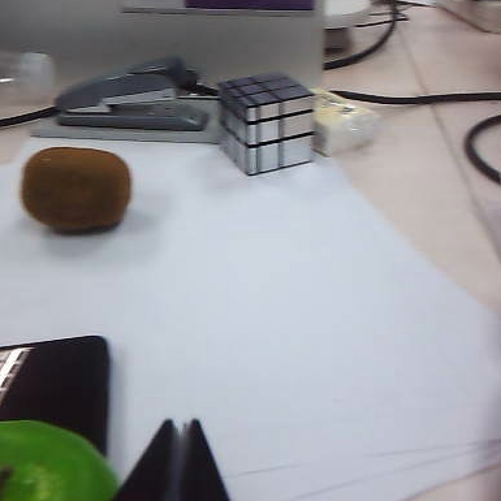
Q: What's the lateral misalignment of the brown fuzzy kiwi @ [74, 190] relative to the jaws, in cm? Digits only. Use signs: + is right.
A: -10
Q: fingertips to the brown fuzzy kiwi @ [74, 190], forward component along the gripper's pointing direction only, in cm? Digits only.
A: 25
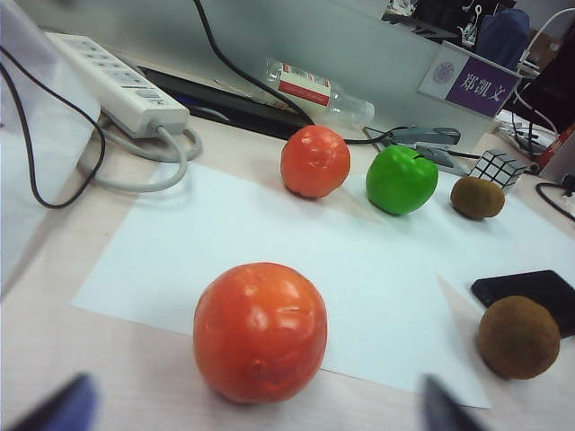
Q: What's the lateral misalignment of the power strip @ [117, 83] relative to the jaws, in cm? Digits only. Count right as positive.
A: -17
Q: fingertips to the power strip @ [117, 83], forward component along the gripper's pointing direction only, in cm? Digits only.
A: 35
